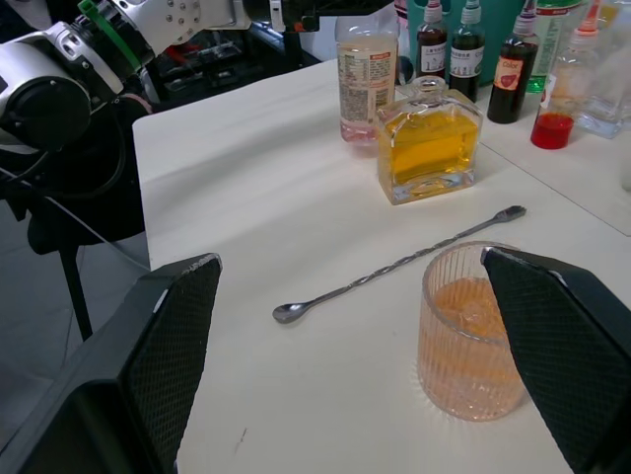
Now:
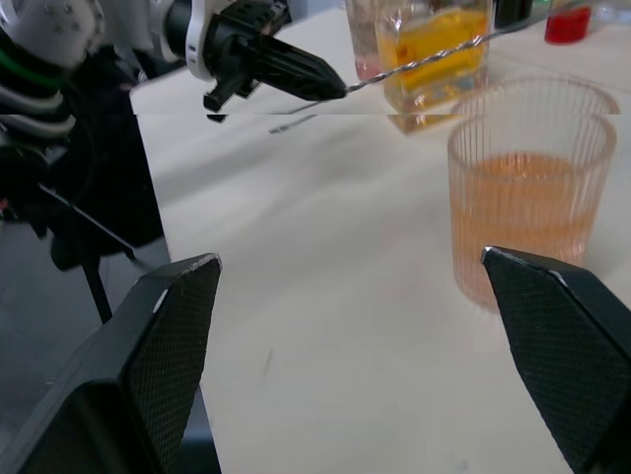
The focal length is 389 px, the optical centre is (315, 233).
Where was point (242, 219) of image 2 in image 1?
[227, 284]
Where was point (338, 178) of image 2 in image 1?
[323, 255]
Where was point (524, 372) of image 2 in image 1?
on the gripper
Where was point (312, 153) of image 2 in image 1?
[301, 221]
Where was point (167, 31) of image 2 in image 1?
moved
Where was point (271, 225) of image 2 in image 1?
[254, 297]
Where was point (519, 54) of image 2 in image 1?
[506, 149]
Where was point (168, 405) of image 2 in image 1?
on the gripper
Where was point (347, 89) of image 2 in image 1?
moved
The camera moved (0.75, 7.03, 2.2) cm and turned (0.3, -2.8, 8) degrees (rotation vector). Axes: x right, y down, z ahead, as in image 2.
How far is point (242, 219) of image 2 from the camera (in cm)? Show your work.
In image 1: (227, 284)
Lens distortion: small
With the camera's turn undone = (227, 284) rotated by (-0.3, 2.8, -8) degrees = (255, 296)
Parallax in y = 296 - 219 = 77 px
Pixels from centre = 296 - 233 = 63 px
Depth = (focal length * move down - pixels from centre * move ahead) / parallax = (389 * 7.03 - 63 * 2.2) / 77 = (2734.67 - 138.6) / 77 = 2596.07 / 77 = 33.7 cm
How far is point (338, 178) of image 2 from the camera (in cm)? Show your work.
In image 1: (323, 255)
Lens distortion: small
With the camera's turn undone = (323, 255) rotated by (-0.3, 2.8, -8) degrees = (345, 254)
Parallax in y = 254 - 178 = 76 px
Pixels from centre = 254 - 233 = 21 px
Depth = (focal length * move down - pixels from centre * move ahead) / parallax = (389 * 7.03 - 21 * 2.2) / 76 = (2734.67 - 46.2) / 76 = 2688.47 / 76 = 35.4 cm
